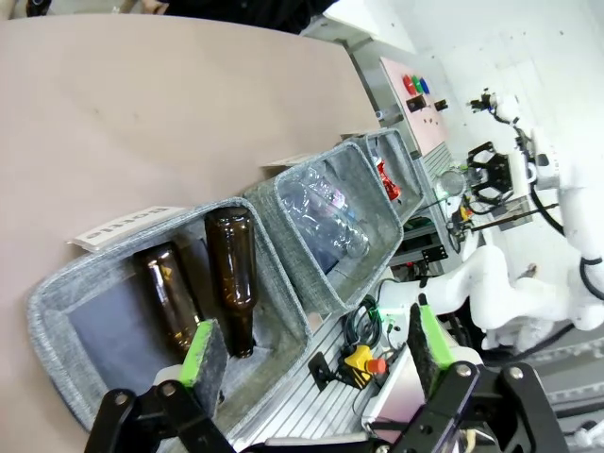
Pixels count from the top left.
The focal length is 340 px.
| viewer distance to point (342,120) | 84.9 centimetres |
| more remote of point (18,201) and point (189,260) | point (189,260) |
| range to point (539,247) | 309.5 centimetres |
| point (436,247) depth value | 208.5 centimetres |
